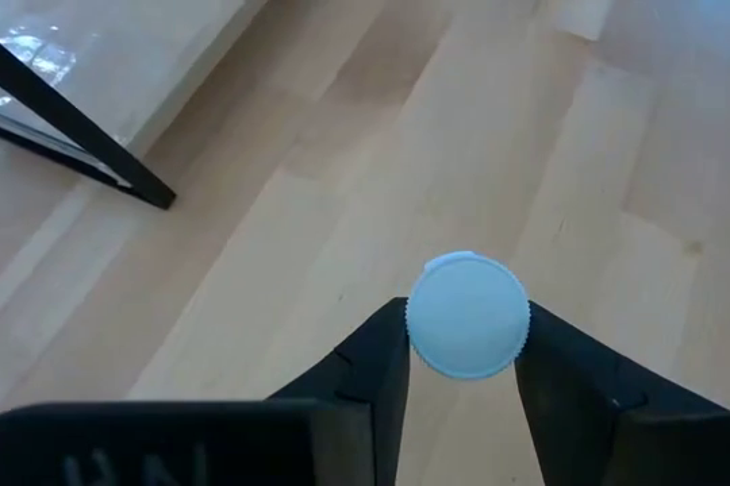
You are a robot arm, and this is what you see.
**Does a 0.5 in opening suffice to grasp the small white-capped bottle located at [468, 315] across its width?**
nope

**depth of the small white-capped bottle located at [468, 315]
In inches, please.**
Depth: 3.6 in.

